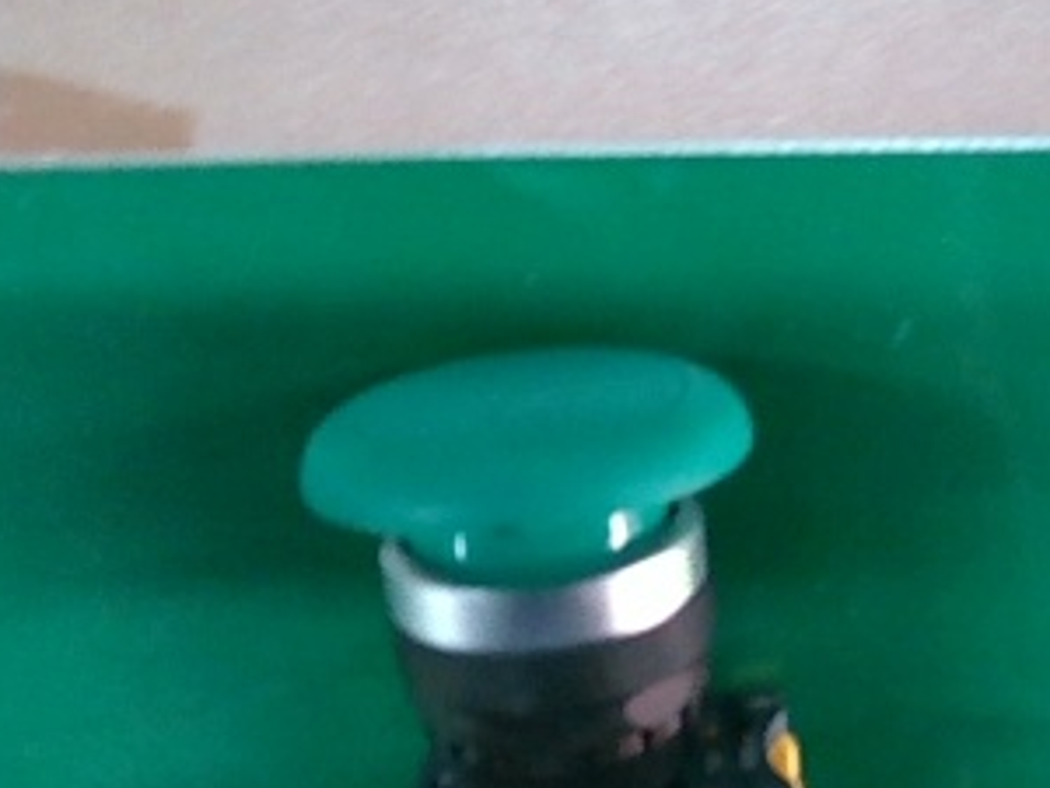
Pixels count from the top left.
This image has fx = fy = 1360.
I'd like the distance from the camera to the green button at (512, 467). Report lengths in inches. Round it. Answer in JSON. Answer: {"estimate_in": 5}
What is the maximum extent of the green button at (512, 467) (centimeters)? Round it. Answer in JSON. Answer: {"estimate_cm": 4}
